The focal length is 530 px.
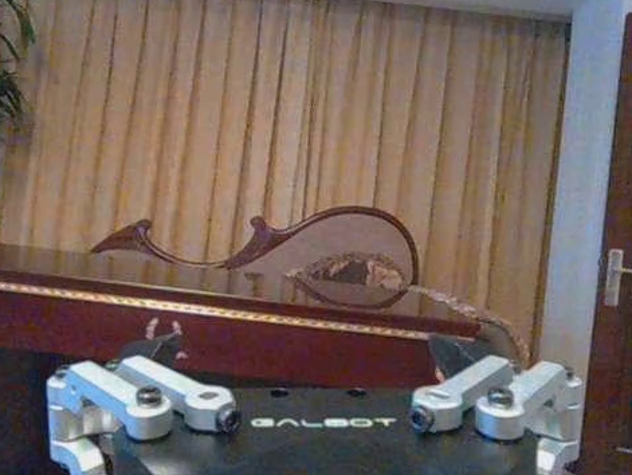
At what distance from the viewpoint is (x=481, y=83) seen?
320.6cm

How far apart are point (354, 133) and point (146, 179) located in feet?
4.17

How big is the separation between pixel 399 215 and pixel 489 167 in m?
0.60

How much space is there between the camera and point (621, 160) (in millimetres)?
2286

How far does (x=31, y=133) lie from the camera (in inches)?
118.60

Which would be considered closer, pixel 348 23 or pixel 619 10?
pixel 619 10

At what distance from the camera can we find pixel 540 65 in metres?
3.23

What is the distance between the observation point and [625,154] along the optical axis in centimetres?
228.3

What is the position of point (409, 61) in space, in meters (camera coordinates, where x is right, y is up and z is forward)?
(0.564, 1.067, 3.178)

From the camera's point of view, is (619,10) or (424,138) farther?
(424,138)

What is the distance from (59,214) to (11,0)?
3.908ft

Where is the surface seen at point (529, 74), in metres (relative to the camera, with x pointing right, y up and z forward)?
(1.286, 0.989, 3.227)

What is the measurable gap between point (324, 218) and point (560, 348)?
1.30 m

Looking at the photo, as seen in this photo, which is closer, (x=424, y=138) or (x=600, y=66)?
(x=600, y=66)

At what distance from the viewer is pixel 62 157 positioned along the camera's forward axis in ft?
9.96

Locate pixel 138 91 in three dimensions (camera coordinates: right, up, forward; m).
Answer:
(-1.061, 0.873, 3.052)

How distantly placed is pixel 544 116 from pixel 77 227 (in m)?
2.90

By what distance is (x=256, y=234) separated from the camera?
2603mm

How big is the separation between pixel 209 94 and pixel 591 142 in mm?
2034

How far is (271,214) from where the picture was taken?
307.5 cm

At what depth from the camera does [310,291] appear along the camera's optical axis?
1.18 meters
